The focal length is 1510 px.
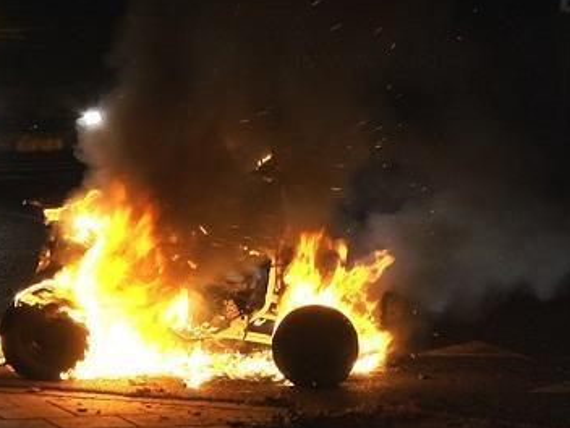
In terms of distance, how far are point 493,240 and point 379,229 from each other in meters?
2.50

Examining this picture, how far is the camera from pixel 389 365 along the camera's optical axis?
334 inches

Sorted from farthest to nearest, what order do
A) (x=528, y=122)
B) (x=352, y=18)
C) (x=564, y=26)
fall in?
(x=564, y=26) → (x=528, y=122) → (x=352, y=18)

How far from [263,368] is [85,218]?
50.9 inches

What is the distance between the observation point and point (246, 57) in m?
8.65

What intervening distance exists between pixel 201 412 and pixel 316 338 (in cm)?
87

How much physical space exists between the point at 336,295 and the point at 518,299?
10.3 ft

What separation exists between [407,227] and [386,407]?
4232 millimetres

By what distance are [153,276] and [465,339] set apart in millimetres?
2272

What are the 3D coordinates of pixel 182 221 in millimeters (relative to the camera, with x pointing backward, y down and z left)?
(-8283, 40, 565)

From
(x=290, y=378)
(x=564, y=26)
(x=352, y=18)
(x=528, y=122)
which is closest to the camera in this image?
(x=290, y=378)

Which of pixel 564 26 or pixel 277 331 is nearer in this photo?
pixel 277 331

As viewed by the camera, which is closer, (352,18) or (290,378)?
(290,378)

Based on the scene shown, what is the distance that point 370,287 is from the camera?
8.76 m

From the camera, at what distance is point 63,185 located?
21367mm

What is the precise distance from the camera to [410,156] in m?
11.6

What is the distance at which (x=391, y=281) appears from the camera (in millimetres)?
9930

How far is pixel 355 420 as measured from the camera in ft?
22.2

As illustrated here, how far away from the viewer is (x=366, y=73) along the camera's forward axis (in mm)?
9413

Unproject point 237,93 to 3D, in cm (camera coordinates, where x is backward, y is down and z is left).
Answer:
(-851, -68, 27)

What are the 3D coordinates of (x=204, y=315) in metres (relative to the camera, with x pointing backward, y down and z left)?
(-8.50, 0.57, 0.45)

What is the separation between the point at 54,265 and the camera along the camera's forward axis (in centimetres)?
852

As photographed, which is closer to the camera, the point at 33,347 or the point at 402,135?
the point at 33,347
